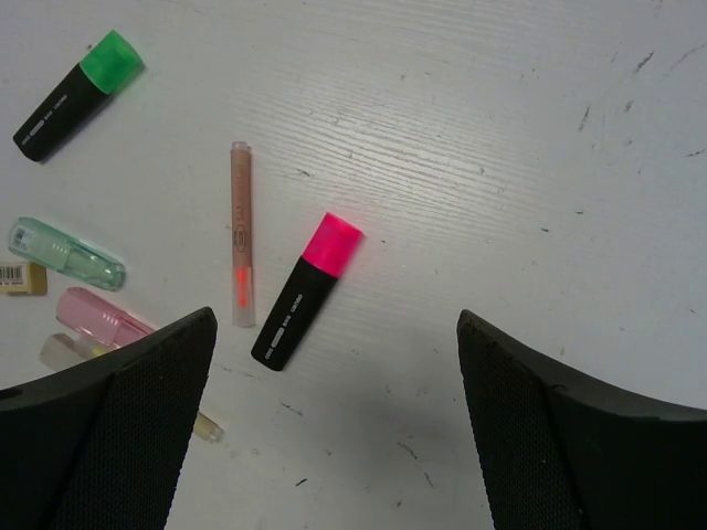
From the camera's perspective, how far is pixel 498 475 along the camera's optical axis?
10.8 centimetres

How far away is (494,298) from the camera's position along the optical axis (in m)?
0.26

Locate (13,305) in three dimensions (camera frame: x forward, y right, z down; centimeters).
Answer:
(31.4, -25.0, 2.5)

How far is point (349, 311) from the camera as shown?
0.28 m

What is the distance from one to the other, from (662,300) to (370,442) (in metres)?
0.20

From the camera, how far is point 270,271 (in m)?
0.28

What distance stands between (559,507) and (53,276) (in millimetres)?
344

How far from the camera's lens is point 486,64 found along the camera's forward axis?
10.21 inches

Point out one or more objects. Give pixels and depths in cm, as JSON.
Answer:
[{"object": "thin pink pencil", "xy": [240, 233], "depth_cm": 27.7}, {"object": "pink-capped highlighter", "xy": [307, 292], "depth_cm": 26.6}, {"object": "green-capped highlighter", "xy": [77, 94], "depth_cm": 28.4}]

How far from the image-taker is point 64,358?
0.30 metres

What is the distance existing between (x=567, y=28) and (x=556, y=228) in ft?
0.39

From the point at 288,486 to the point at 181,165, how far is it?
22.8 cm

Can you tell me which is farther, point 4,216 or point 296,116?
point 4,216

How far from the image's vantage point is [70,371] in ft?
0.30

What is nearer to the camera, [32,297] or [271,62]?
[271,62]

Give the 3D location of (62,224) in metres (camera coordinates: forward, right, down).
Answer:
(0.306, -0.208, -0.034)

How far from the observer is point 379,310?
275 mm
